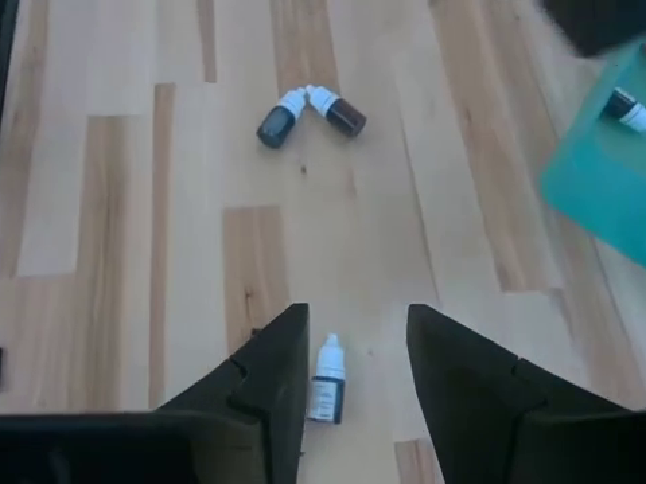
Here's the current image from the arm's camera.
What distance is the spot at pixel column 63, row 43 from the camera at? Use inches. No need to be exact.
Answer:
around 12 in
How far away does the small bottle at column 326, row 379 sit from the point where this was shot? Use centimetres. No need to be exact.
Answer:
around 24 cm
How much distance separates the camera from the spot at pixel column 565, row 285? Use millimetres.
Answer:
around 294 mm
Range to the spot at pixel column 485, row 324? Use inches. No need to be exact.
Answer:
around 11 in
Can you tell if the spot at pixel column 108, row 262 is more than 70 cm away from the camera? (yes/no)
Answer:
no
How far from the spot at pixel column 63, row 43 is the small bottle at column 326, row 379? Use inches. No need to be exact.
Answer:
around 12 in
